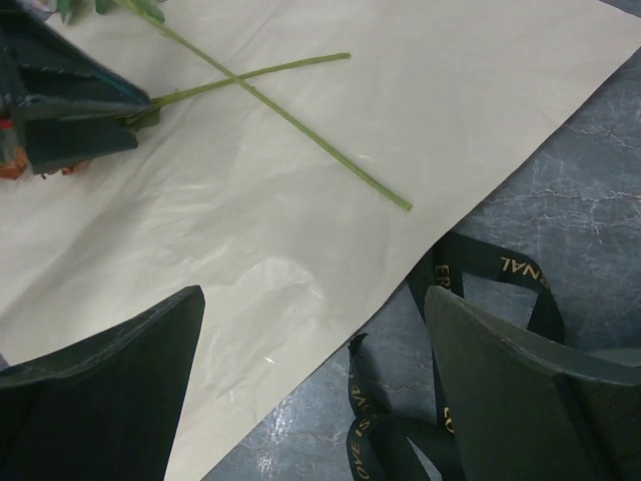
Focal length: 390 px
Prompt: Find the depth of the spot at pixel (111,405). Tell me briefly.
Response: The depth is 8.4 cm.

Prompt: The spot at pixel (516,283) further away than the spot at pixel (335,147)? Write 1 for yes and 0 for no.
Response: 0

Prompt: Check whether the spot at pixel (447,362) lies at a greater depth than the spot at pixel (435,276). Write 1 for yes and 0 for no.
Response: 0

